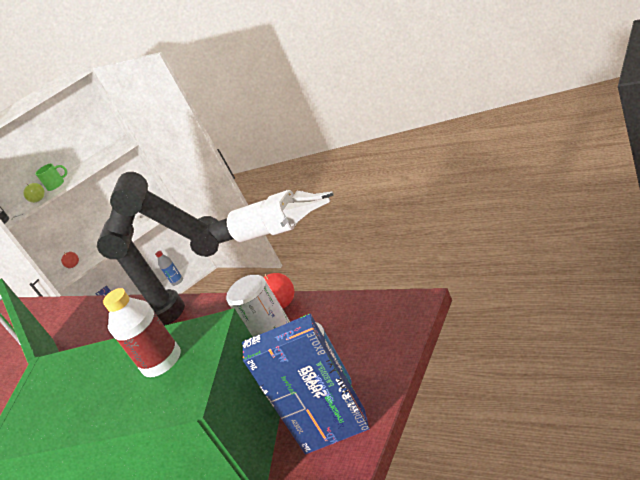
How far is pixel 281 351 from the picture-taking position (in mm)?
934

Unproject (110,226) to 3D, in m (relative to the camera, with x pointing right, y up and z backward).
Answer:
(-0.354, 0.023, -1.306)

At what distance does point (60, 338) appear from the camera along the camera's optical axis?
5.013ft

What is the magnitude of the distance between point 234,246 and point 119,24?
1.204 meters

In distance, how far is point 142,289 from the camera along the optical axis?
137.8 centimetres

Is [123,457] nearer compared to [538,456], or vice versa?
[123,457]

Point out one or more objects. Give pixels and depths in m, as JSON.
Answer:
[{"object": "can", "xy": [256, 304], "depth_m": 1.159}, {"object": "box", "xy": [305, 384], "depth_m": 0.967}]

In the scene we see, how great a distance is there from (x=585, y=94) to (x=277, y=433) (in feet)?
8.216

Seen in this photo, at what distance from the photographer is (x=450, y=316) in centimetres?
245.0

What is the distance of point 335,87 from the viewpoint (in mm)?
3447

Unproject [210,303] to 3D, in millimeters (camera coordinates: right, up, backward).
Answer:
(-200, -116, -1410)

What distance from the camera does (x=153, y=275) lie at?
1.383 meters

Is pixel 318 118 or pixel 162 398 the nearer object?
pixel 162 398

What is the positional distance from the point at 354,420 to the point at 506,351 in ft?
4.364

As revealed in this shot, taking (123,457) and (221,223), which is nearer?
(123,457)

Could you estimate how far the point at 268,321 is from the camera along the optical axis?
118.0 cm

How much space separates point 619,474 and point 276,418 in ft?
3.551

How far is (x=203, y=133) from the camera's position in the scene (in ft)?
8.886
